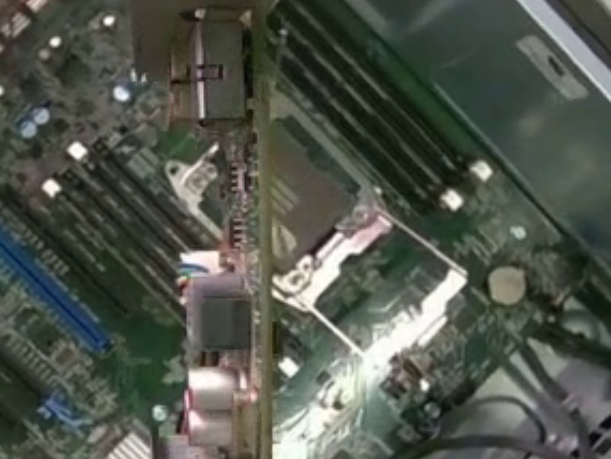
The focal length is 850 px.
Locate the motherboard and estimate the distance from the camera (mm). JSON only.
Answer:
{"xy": [13, 249], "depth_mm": 403}

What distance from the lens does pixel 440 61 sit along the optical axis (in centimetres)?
41.2

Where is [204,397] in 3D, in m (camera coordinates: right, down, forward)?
(-0.016, 0.028, 0.137)

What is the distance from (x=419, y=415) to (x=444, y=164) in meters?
0.129

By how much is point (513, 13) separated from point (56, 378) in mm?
266

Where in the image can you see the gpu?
(226,314)

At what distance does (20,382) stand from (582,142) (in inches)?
10.80

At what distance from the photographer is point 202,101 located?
0.400 ft

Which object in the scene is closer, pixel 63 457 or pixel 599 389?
pixel 63 457

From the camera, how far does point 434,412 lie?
44.8 centimetres

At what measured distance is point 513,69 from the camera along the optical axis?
350mm

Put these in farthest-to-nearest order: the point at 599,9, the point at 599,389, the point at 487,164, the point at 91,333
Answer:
the point at 599,389 → the point at 487,164 → the point at 91,333 → the point at 599,9

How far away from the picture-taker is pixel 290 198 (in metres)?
0.432

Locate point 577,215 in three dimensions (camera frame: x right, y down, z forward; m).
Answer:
(0.127, -0.006, 0.429)

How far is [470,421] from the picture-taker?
0.454 meters

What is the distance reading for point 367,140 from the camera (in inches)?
17.26

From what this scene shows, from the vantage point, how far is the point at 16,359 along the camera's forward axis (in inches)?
16.07

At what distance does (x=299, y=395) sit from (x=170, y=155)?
13.8 cm

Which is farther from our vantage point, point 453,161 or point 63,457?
point 453,161
